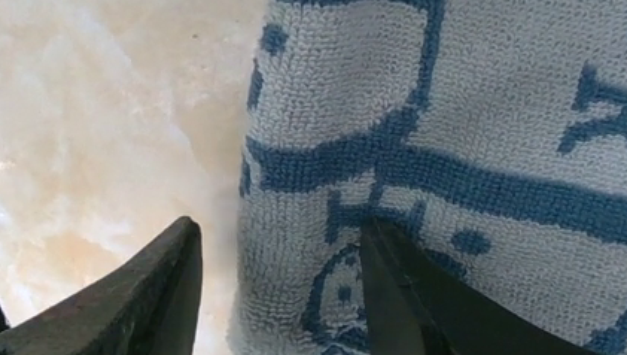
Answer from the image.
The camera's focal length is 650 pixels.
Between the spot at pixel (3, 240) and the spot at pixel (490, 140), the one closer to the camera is the spot at pixel (490, 140).
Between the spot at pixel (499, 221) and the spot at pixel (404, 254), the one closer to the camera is the spot at pixel (404, 254).
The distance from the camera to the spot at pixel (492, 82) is 134 mm.
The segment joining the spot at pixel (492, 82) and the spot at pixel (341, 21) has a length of 34 mm.
